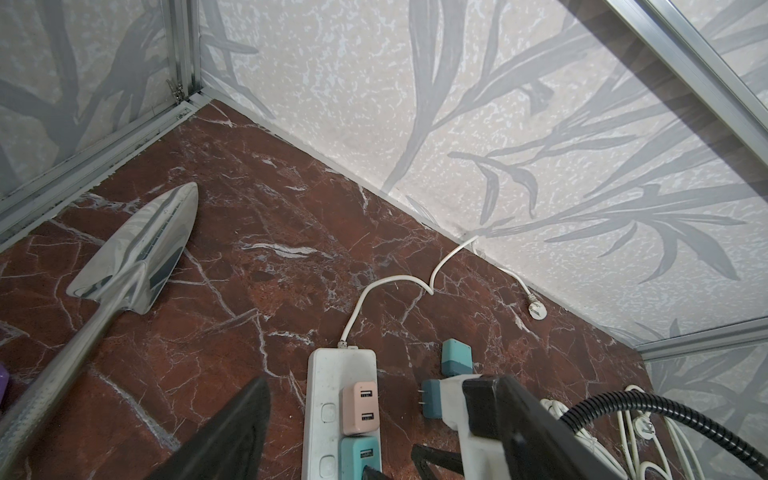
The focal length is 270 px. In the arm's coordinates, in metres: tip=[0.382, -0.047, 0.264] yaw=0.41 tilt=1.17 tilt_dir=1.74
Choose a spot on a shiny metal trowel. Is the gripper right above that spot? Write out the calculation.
Shiny metal trowel: pixel (137, 249)
Spot straight below the gripper: (263, 431)
Offset right in the picture ≈ -0.167 m
Offset up in the picture ≈ 0.147 m
Picture right, in the arm's axes = (cos(yaw), sin(yaw)) = (cos(0.41), sin(0.41)) = (0.917, 0.399)
Picture up, in the arm's axes = (-sin(yaw), cos(yaw)) = (-0.399, 0.917)
Move = offset right × picture right + offset up × picture up = -0.167 × (0.917, 0.399) + 0.147 × (-0.399, 0.917) = (-0.212, 0.068) m
New position = tip + move = (0.382, -0.047) + (-0.212, 0.068) = (0.170, 0.021) m
Length of the move = √((-0.212)² + 0.068²) = 0.223 m
Lined up (within 0.02 m)? 0.223 ≥ 0.02, so no
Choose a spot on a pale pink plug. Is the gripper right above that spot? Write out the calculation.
Pale pink plug: pixel (361, 407)
Spot straight below the gripper: (263, 431)
Offset right in the picture ≈ 0.073 m
Offset up in the picture ≈ 0.016 m
Picture right, in the arm's axes = (cos(yaw), sin(yaw)) = (cos(0.41), sin(0.41)) = (0.917, 0.399)
Picture up, in the arm's axes = (-sin(yaw), cos(yaw)) = (-0.399, 0.917)
Move = offset right × picture right + offset up × picture up = 0.073 × (0.917, 0.399) + 0.016 × (-0.399, 0.917) = (0.061, 0.044) m
New position = tip + move = (0.382, -0.047) + (0.061, 0.044) = (0.443, -0.003) m
Length of the move = √(0.061² + 0.044²) = 0.075 m
Lined up (within 0.02 m)? 0.075 ≥ 0.02, so no
